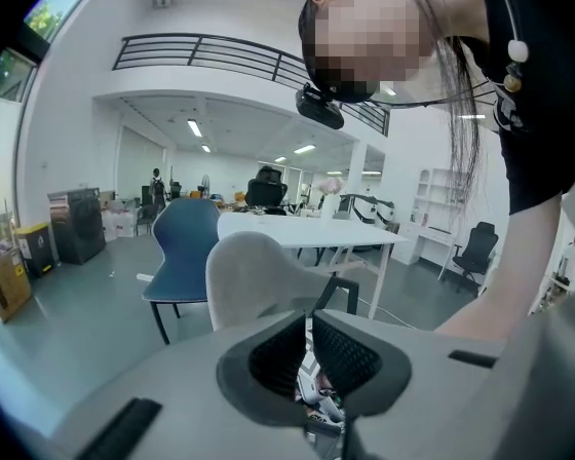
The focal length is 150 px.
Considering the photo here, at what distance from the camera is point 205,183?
3.936 m

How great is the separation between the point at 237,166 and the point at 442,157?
6.172 m

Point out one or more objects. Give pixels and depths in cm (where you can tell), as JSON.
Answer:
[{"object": "blue chair", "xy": [185, 243], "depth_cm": 90.9}, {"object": "white table", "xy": [304, 233]}]

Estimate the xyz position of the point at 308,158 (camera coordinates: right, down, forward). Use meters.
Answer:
(0.691, -2.480, 5.073)

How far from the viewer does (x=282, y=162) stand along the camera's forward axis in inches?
213.87

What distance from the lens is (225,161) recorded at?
5531mm

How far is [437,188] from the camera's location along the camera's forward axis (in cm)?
201.3

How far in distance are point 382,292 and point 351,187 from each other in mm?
2456

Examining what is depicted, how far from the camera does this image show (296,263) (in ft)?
1.759

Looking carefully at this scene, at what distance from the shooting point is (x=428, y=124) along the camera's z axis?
205.1 cm

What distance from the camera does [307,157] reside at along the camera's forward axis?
5.038 metres

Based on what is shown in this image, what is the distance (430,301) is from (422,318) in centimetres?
44.5

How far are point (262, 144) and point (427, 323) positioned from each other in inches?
219.30

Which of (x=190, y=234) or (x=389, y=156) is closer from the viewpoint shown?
(x=190, y=234)

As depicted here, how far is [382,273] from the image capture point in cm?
100.7

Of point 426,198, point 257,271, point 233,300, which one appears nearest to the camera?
point 233,300

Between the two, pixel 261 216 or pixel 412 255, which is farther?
pixel 412 255

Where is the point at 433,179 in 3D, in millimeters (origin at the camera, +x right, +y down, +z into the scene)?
(2659, -982, 2069)
